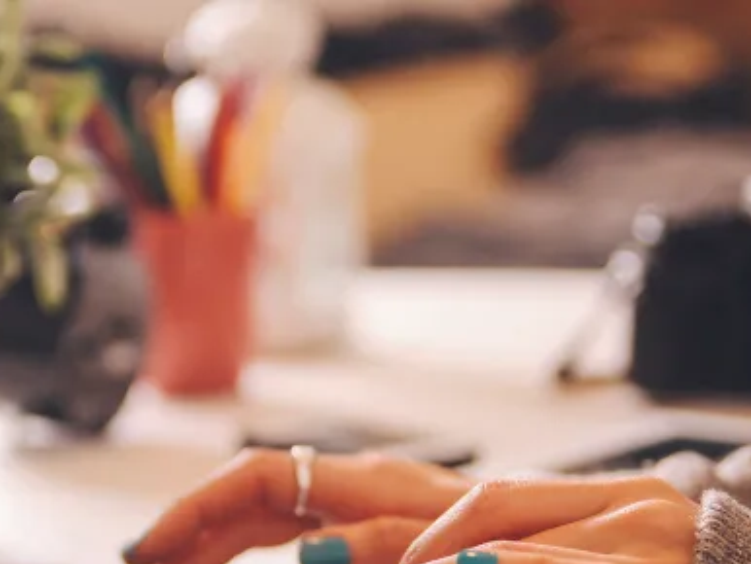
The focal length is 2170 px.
Let me know the depth of the red object at (x=197, y=298). -> 42.4 inches
Give the 3D distance separating pixel (x=683, y=524) and the red object at (x=197, y=298). -> 19.8 inches
I'd like the distance from the camera to pixel (x=683, y=524). -> 23.8 inches
Estimate the distance from the camera to pixel (x=224, y=197). -> 43.3 inches
Depth of pixel (x=14, y=203) from the viewer? -> 32.0 inches
distance camera pixel (x=713, y=228) -> 41.4 inches
Measure how far pixel (x=713, y=228) and pixel (x=14, y=203) are from each other. -> 15.5 inches
